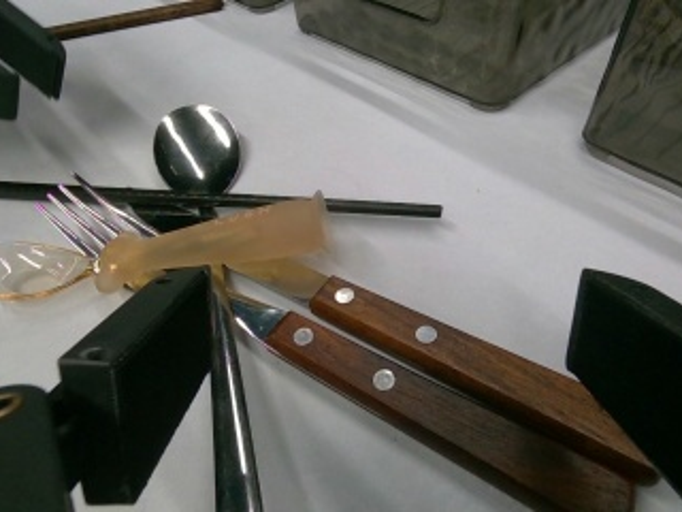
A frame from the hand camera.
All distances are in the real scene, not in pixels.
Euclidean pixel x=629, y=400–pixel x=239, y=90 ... 23 cm.
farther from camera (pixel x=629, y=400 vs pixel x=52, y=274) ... Pixel x=52, y=274.
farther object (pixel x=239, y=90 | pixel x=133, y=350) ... Pixel x=239, y=90.
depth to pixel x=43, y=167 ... 22 cm.
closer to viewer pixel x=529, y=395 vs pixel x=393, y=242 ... Pixel x=529, y=395.
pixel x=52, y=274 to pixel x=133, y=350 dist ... 13 cm.
